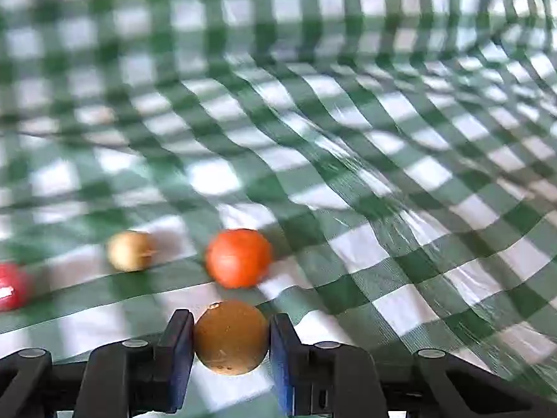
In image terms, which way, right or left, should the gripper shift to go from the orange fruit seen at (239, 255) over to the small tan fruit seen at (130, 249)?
left
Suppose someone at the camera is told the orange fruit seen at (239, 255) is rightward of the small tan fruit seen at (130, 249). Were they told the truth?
yes
